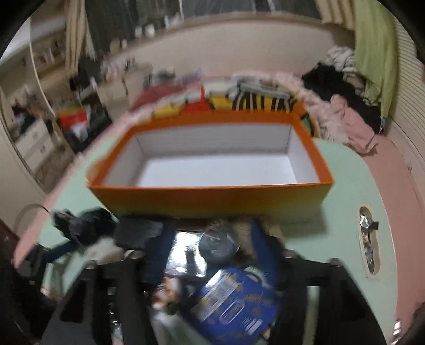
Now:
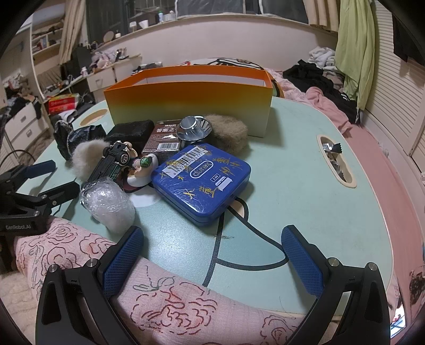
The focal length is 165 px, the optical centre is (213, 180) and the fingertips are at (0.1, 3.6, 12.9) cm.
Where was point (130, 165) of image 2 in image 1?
[154, 294]
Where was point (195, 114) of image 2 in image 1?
[218, 219]
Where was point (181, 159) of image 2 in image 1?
[210, 296]
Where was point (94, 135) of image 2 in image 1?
[101, 227]
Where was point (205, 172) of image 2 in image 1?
[236, 316]
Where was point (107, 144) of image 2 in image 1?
[120, 251]
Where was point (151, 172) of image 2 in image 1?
[178, 307]
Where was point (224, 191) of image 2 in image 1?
[254, 334]
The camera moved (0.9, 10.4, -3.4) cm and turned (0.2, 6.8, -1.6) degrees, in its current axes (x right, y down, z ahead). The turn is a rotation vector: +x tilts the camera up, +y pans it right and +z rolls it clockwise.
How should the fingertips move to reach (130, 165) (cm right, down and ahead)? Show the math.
In image 1: (154, 294)
Lens distortion: too large to triangulate
Depth by eye ≈ 13.3 cm
Right of the camera ≈ -7.3 cm
Down from the camera ≈ -1.3 cm
Offset = (right, down, depth) - fingertips = (-7.3, -1.3, 13.3) - (0.1, 3.6, 12.9) = (-7.4, -4.9, 0.4) cm
Between the fingers? no
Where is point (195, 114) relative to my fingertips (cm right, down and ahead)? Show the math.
In image 1: (218, 219)
Lens distortion: small
Without the rotation = (218, 219) rotated by (-0.2, -6.8, 1.6) degrees = (197, 220)
Disparity in y = 220 - 114 = 106 px
Pixels from centre = 220 - 180 = 40 px
Depth = (focal length * move down - pixels from centre * move ahead) / disparity = (165 * 10.4 - 40 * (-3.4)) / 106 = (1716 - (-136)) / 106 = 1852 / 106 = 17.5 cm
Right of the camera ≈ -1.9 cm
Down from the camera ≈ -7.4 cm
Offset = (right, down, depth) - fingertips = (-1.9, -7.4, 17.5) - (0.1, 3.6, 12.9) = (-2.0, -11.0, 4.6) cm
Between the fingers? no
